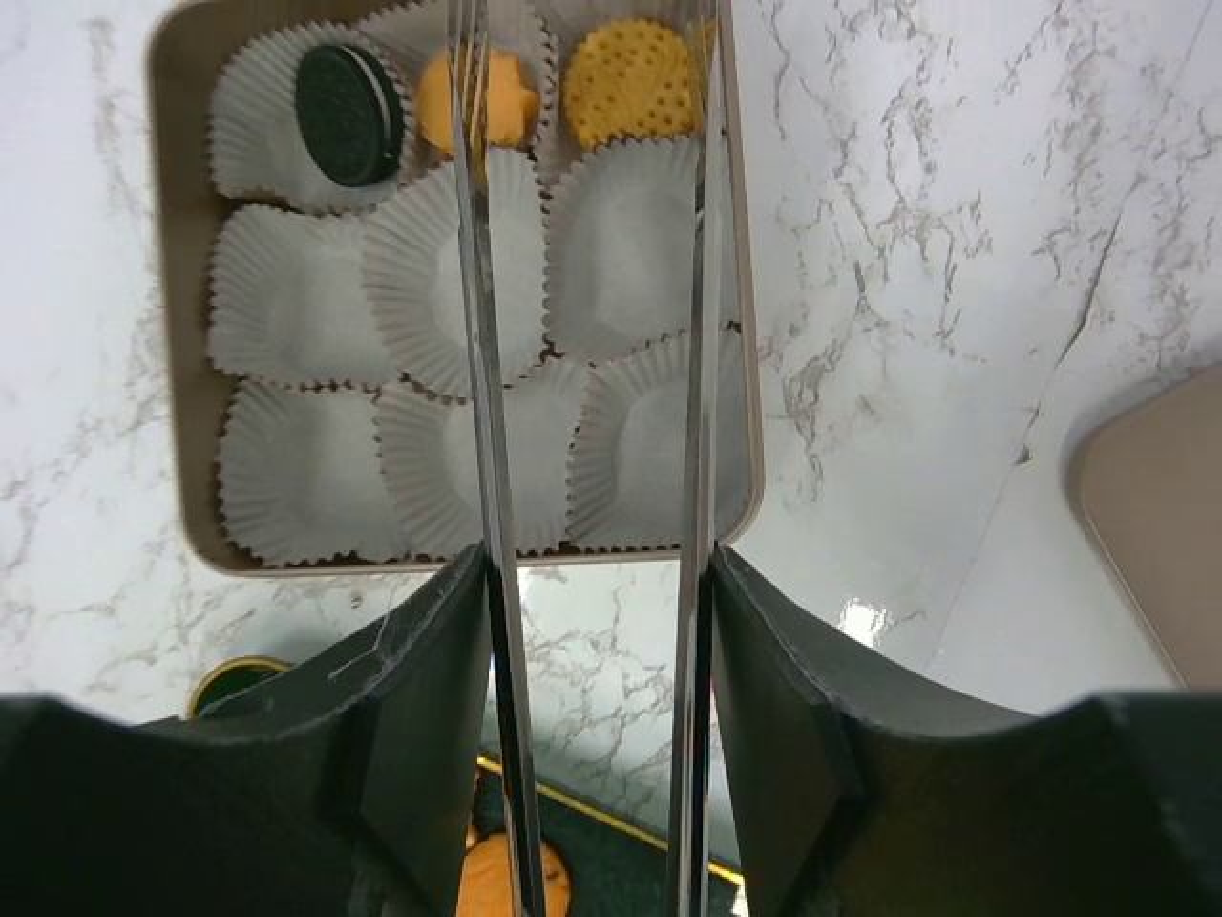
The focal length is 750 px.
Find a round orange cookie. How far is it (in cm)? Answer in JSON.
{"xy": [631, 71], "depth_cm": 24.2}
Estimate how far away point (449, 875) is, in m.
0.10
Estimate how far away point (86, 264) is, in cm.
31.0
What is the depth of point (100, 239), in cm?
30.8
